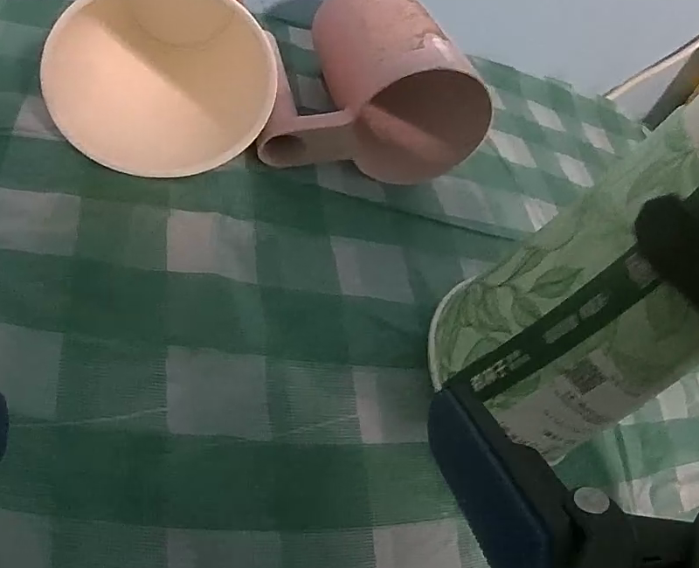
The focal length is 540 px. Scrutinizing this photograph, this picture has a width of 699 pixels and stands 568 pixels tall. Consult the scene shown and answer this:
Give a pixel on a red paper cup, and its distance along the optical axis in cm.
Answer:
[162, 82], 21.9 cm

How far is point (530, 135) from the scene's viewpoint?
14.97 inches

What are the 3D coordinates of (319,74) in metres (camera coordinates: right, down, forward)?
(-0.014, -0.123, 0.301)

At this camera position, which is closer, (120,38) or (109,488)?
(109,488)

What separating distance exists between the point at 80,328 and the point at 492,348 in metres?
0.14

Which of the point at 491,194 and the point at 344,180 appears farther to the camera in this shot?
the point at 491,194

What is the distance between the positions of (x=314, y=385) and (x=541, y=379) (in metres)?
0.08

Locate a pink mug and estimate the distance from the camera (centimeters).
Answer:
(403, 108), 28.5 centimeters

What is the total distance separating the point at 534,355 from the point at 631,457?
0.475 feet

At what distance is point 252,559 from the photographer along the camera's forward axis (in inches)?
5.93

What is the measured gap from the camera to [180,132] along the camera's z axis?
0.702 feet

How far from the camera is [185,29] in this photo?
0.19m

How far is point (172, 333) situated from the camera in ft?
0.58

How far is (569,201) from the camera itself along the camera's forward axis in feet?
1.16

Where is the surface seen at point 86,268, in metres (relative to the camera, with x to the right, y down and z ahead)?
(-0.093, -0.004, 0.175)

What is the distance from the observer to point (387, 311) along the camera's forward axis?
22.8cm

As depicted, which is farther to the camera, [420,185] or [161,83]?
[420,185]

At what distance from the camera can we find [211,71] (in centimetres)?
20.8

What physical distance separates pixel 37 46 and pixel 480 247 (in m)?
0.26
